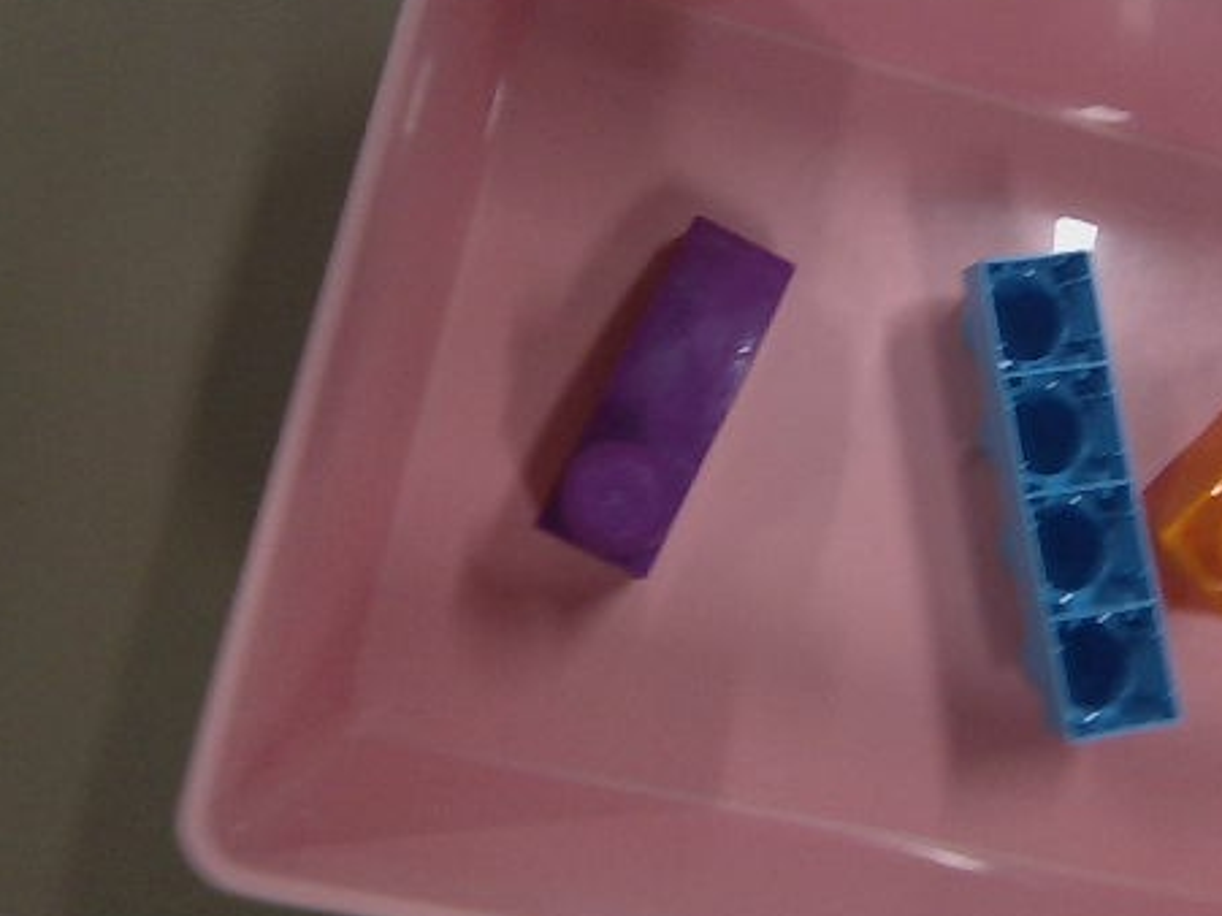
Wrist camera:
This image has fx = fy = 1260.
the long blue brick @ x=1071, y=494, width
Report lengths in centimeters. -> 3.4cm
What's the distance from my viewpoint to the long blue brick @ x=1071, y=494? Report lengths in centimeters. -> 33.8cm
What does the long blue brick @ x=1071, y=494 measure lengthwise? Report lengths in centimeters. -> 12.9cm
